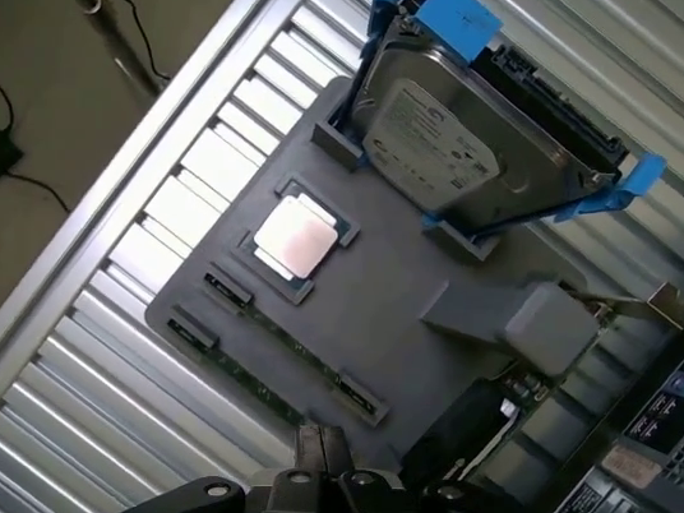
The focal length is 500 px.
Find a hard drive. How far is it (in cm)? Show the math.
Pixel: (476, 139)
Edge pixels: (378, 49), (555, 206)
Size in the image = √((555 − 378)² + (206 − 49)²) = 237 px
Physical size ≈ 9.8 cm
Depth = focal length × physical size / size in the image = 500 × 9.8 / 237 = 20.7 cm
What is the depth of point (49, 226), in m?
1.18
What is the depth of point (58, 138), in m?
1.16
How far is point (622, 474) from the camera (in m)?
0.30
